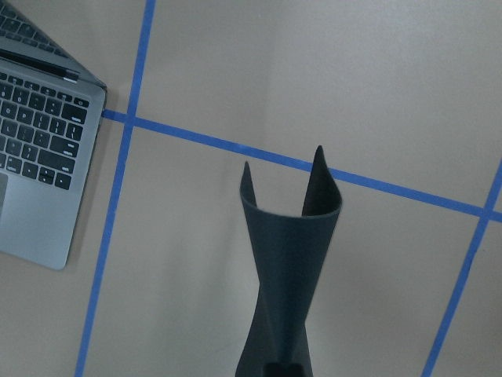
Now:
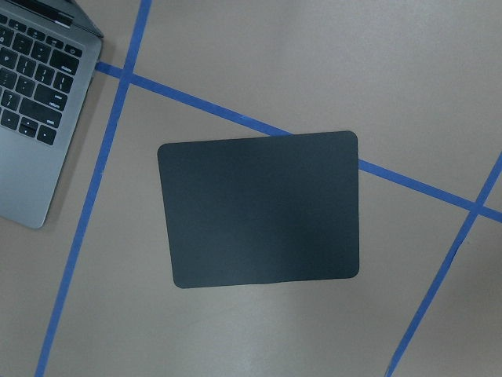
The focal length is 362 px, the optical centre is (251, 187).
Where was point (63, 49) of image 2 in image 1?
[72, 102]
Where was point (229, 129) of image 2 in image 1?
[228, 159]
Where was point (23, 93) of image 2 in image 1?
[41, 145]
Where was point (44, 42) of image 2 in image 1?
[55, 97]
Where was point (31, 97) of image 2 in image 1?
[47, 148]
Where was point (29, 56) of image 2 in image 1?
[43, 111]
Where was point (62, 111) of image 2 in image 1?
[75, 158]
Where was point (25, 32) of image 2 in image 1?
[39, 91]
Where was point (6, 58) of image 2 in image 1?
[24, 115]
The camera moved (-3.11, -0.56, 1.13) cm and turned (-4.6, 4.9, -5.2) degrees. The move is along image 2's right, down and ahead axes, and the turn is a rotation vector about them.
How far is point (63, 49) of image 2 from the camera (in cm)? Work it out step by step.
In image 1: (72, 102)
Lens distortion: small
Without the rotation = (72, 102) rotated by (4.6, -4.9, 5.2) degrees = (37, 47)
Parallax in x = 37 − 63 = -26 px
Pixels from centre = 37 − 251 = -214 px
Depth = (focal length × move right − pixels from centre × move ahead) ÷ parallax = (362 × (-3.11) − (-214) × 1.13) ÷ (-26) = (-1125.82 − (-241.82)) ÷ (-26) = -884 ÷ (-26) = 34.0 cm
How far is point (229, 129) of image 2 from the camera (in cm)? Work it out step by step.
In image 1: (228, 159)
Lens distortion: small
Without the rotation = (228, 159) rotated by (4.6, -4.9, 5.2) degrees = (200, 126)
Parallax in x = 200 − 229 = -29 px
Pixels from centre = 200 − 251 = -51 px
Depth = (focal length × move right − pixels from centre × move ahead) ÷ parallax = (362 × (-3.11) − (-51) × 1.13) ÷ (-29) = (-1125.82 − (-57.63)) ÷ (-29) = -1068.19 ÷ (-29) = 36.8 cm
